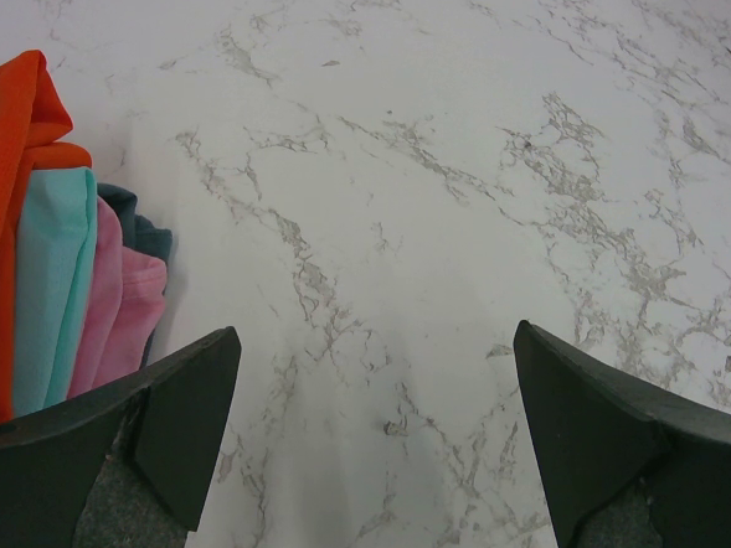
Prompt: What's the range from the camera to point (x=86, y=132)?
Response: ~30.0 cm

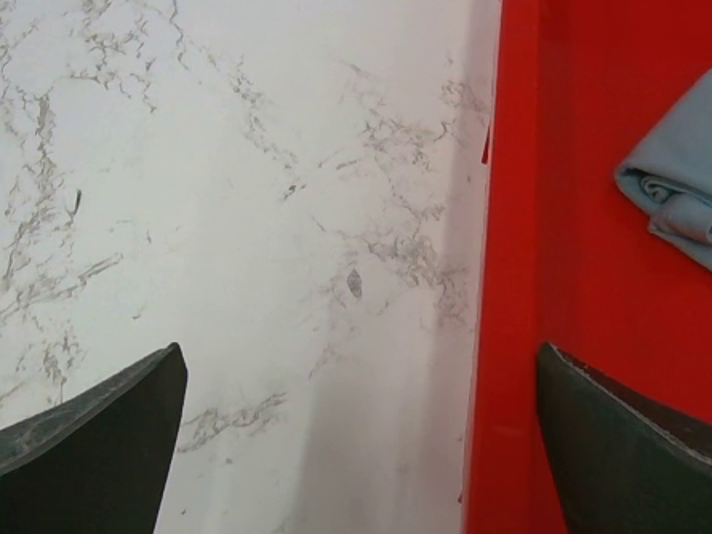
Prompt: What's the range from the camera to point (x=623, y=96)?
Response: ~30.5 cm

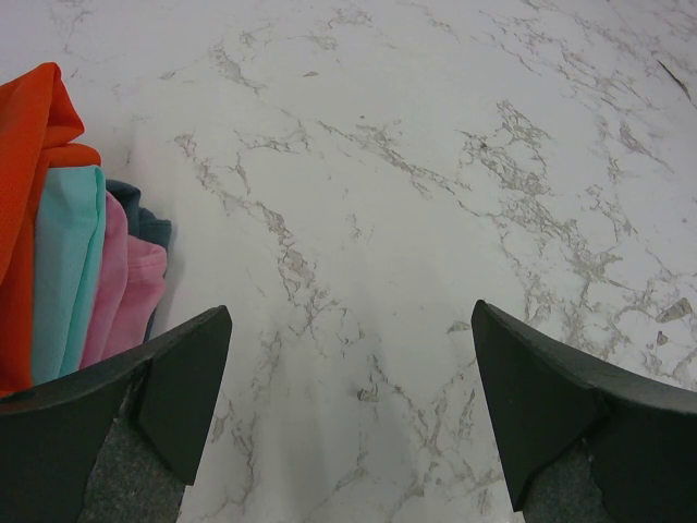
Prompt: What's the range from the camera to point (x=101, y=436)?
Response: ~7.4 cm

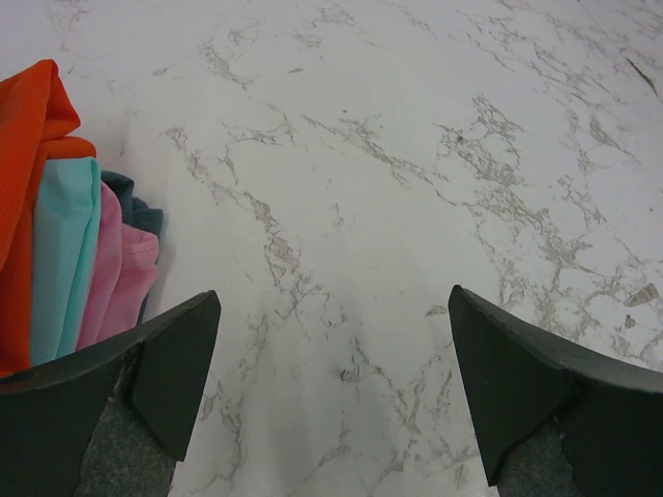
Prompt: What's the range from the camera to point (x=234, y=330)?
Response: ~22.1 cm

